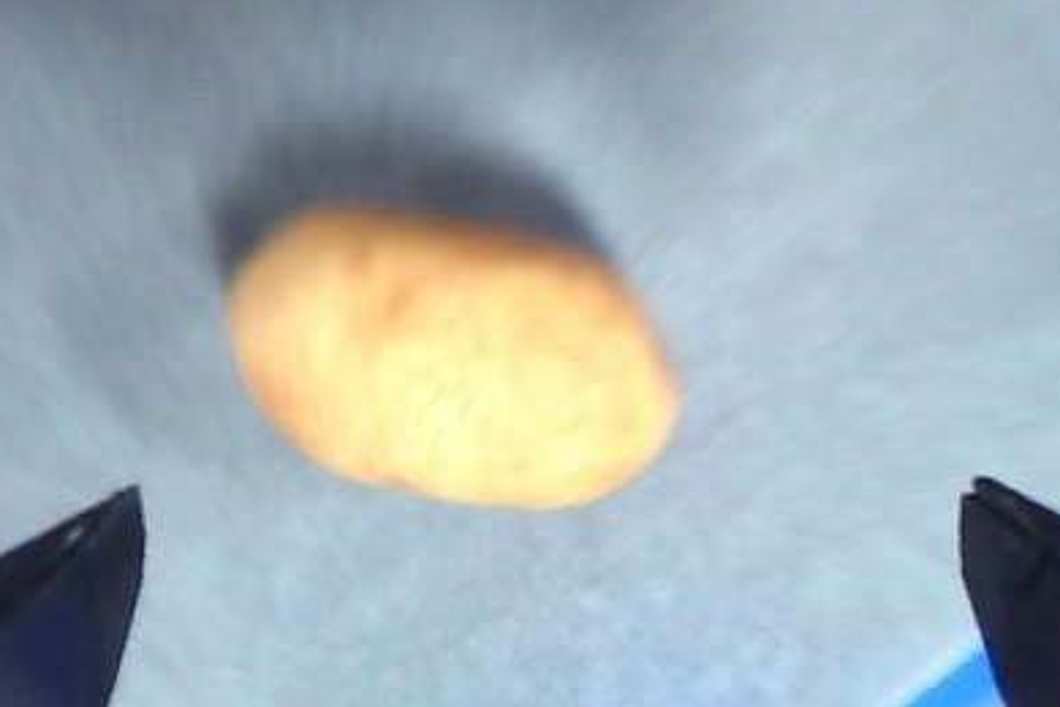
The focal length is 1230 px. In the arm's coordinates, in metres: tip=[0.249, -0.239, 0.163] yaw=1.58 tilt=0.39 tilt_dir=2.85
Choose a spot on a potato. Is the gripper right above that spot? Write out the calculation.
Potato: pixel (449, 360)
Where the gripper would land: (495, 426)
Offset right in the picture ≈ -0.009 m
Offset up in the picture ≈ 0.013 m
Picture right, in the arm's axes = (cos(yaw), sin(yaw)) = (cos(1.58), sin(1.58)) = (-0.009, 1.000)
Picture up, in the arm's axes = (-sin(yaw), cos(yaw)) = (-1.000, -0.009)
Move = offset right × picture right + offset up × picture up = -0.009 × (-0.009, 1.000) + 0.013 × (-1.000, -0.009) = (-0.013, -0.009) m
Target = tip + move = (0.249, -0.239) + (-0.013, -0.009) = (0.236, -0.248) m
Length of the move = √((-0.013)² + (-0.009)²) = 0.016 m
Lined up (within 0.02 m)? 0.016 < 0.02, so yes
